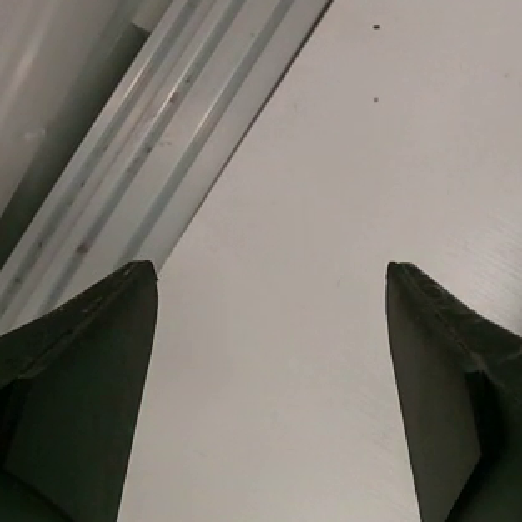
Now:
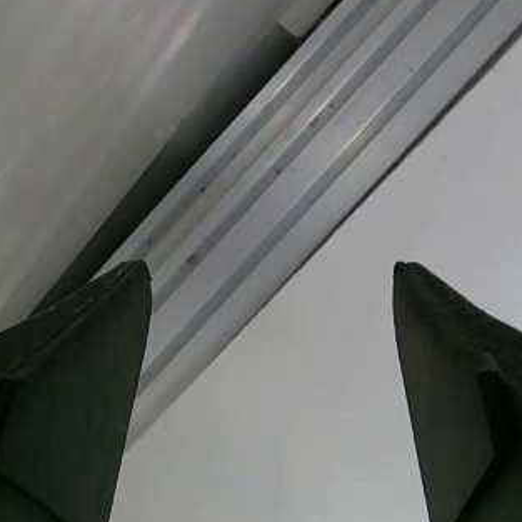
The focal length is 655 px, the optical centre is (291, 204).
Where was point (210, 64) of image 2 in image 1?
[66, 61]
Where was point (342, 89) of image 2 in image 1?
[195, 63]
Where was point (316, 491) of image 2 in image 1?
[238, 434]
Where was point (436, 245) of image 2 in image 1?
[304, 185]
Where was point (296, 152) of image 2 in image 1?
[162, 128]
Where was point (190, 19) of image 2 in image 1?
[33, 14]
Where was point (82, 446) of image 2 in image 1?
on the gripper
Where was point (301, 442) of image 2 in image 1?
[215, 393]
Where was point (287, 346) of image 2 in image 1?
[186, 306]
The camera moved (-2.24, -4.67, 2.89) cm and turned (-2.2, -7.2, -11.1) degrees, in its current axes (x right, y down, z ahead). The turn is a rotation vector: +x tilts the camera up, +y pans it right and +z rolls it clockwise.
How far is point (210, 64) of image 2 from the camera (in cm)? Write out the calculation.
Match in image 1: (66, 61)
Lens distortion: small
Without the rotation = (66, 61) rotated by (2.2, 7.2, 11.1) degrees = (185, 7)
Shift in y = 7 - 64 = -57 px
Pixels from centre = 7 - 204 = -197 px
Depth = (focal length * move down - pixels from centre * move ahead) / shift = (655 * (-4.67) - (-197) * 2.89) / (-57) = (-3058.85 - (-569.33)) / (-57) = -2489.52 / (-57) = 43.7 cm
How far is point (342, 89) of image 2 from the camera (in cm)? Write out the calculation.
Match in image 1: (195, 63)
Lens distortion: small
Without the rotation = (195, 63) rotated by (2.2, 7.2, 11.1) degrees = (308, 30)
Shift in y = 30 - 89 = -59 px
Pixels from centre = 30 - 204 = -174 px
Depth = (focal length * move down - pixels from centre * move ahead) / shift = (655 * (-4.67) - (-174) * 2.89) / (-59) = (-3058.85 - (-502.86)) / (-59) = -2555.99 / (-59) = 43.3 cm
